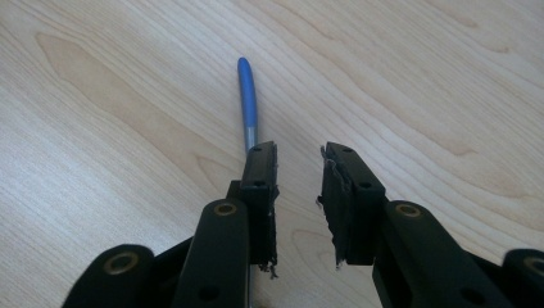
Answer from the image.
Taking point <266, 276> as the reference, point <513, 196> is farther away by thirty-six millimetres.
